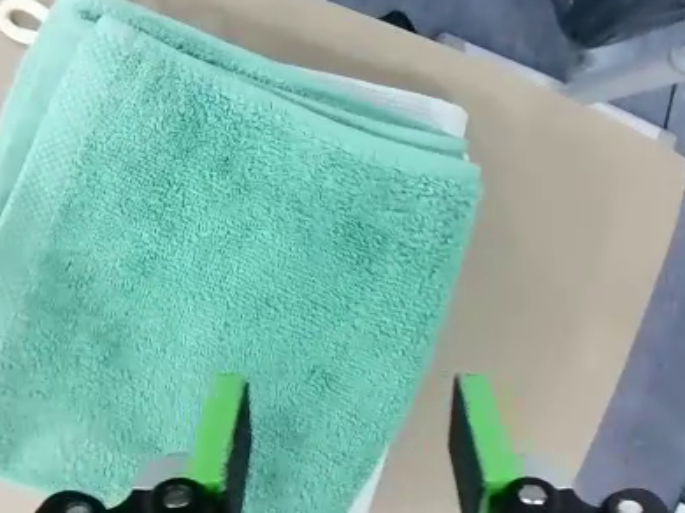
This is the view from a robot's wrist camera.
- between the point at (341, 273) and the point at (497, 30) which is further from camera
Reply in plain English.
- The point at (497, 30) is further.
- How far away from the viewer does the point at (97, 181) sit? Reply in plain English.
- I'd estimate 20.2 centimeters.
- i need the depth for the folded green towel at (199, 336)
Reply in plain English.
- That's 21.0 centimeters.
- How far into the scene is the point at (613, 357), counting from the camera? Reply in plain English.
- Depth: 27.8 centimeters.
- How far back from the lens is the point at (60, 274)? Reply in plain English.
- 20.4 centimeters or so.
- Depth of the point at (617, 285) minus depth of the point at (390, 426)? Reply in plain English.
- About 6.2 centimeters further away.
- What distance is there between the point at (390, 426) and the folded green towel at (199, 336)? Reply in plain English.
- Around 7.2 centimeters, point to point.
